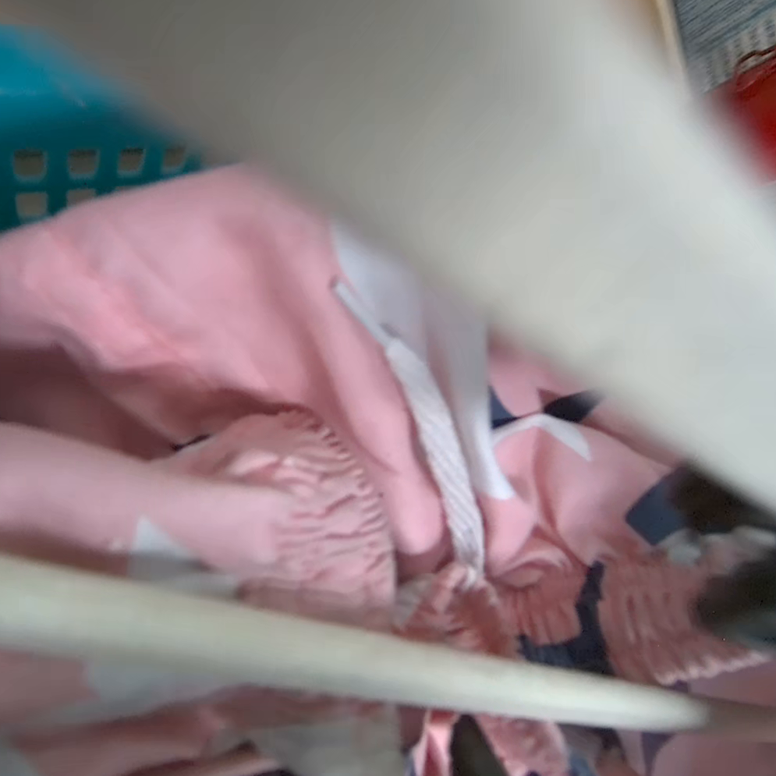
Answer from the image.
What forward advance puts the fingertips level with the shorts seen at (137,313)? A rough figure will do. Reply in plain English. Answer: Counting only the direction the gripper points, the shorts seen at (137,313) is ahead of the jaw tips by 2 cm.
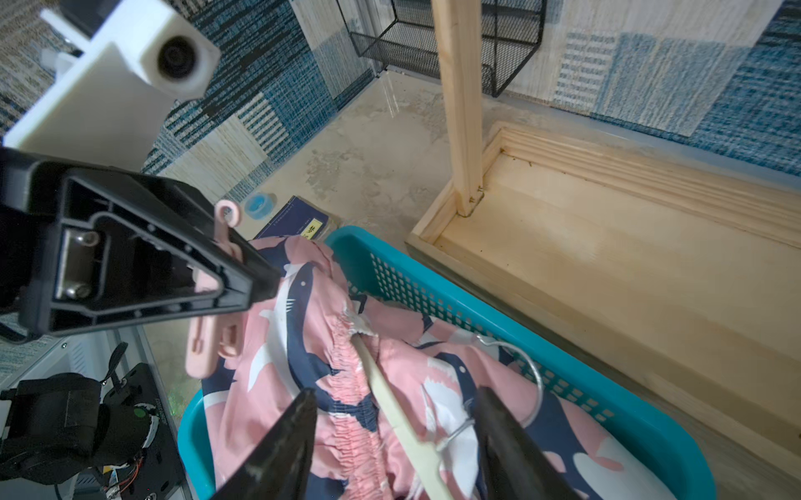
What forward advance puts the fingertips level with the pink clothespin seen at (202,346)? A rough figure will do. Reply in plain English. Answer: Counting only the direction the gripper points, the pink clothespin seen at (202,346) is ahead of the jaw tips by 4 cm.
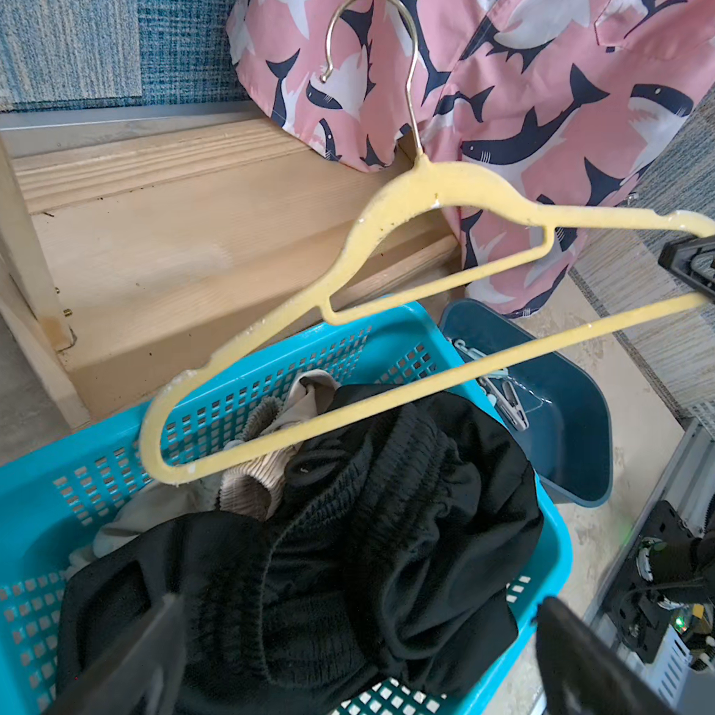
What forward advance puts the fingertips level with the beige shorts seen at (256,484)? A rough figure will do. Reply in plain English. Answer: Counting only the direction the gripper points, the beige shorts seen at (256,484) is ahead of the jaw tips by 14 cm.
